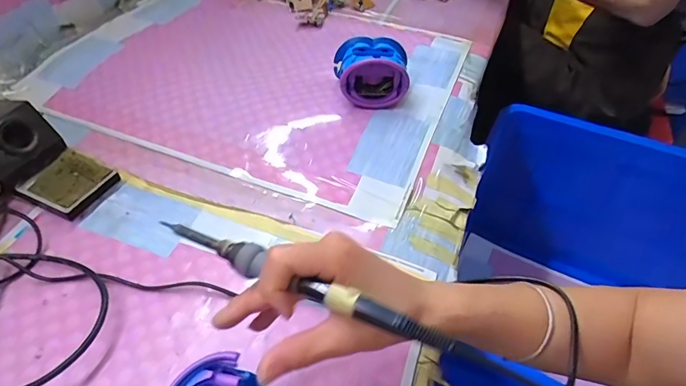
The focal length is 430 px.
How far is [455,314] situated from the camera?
288mm

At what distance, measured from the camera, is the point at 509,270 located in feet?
3.033

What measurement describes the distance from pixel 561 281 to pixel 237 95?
764 millimetres

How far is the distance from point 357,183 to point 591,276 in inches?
27.78

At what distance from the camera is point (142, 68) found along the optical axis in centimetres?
59.8

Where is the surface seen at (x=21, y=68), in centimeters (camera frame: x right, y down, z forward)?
(-44.1, -17.1, 59.0)

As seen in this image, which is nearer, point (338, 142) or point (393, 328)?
point (393, 328)

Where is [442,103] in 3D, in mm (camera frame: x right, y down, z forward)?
(130, -117, 568)

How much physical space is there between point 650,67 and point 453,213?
2.469 ft

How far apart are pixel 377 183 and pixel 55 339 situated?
33.0cm

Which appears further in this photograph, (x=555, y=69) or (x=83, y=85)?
(x=555, y=69)

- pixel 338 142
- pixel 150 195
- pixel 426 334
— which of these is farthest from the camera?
pixel 338 142

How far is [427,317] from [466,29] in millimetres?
670

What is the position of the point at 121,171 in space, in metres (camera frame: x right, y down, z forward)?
(-0.251, -0.025, 0.487)

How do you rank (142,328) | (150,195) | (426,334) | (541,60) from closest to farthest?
1. (426,334)
2. (142,328)
3. (150,195)
4. (541,60)

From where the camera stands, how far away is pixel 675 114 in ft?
4.340

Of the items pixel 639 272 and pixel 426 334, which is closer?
pixel 426 334

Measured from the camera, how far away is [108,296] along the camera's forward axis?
1.244 feet

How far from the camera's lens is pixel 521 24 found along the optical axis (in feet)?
3.296

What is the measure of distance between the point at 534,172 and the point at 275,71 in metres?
0.530

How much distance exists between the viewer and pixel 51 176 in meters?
0.452

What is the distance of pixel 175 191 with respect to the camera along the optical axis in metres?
0.471

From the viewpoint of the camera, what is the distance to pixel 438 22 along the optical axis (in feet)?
2.649
